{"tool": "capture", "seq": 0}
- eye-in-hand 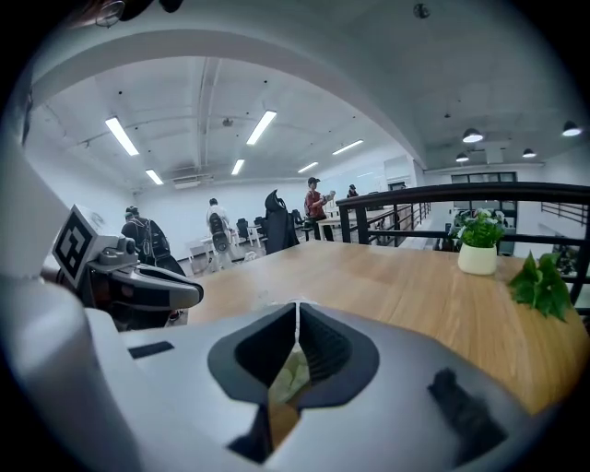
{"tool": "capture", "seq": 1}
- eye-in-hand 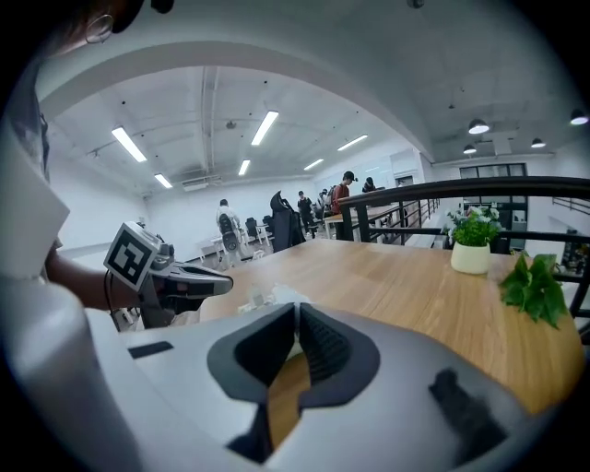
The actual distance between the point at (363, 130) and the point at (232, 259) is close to 6.0 m.
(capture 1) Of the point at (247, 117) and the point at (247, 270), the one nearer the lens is the point at (247, 270).
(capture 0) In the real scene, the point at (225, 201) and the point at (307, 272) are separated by 5.5 m, point to point.
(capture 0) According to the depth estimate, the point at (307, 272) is 0.5 m from the camera.
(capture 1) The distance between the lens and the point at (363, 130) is 4.1 m.
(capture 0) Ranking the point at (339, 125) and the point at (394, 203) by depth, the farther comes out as the point at (339, 125).
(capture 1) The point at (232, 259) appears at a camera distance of 3.1 m.
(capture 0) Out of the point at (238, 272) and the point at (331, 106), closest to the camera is the point at (238, 272).
